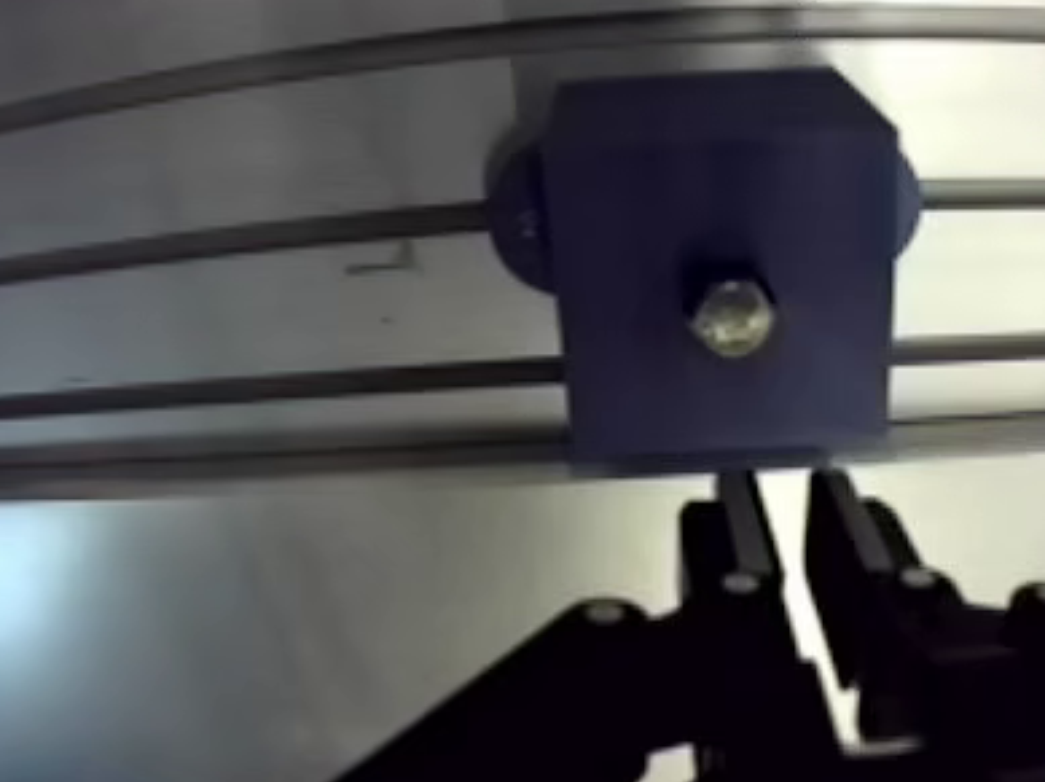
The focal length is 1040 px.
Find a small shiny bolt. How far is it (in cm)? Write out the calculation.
Pixel: (737, 318)
Endpoints: (706, 346), (761, 291)
Size in pixels = √((761 - 706)² + (346 - 291)²) = 78 px
True size ≈ 1.6 cm
Distance = focal length · true size / size in pixels = 1040 · 1.6 / 78 = 21.3 cm
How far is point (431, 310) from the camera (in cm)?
29.9
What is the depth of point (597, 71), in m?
0.26
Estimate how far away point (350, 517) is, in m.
0.32
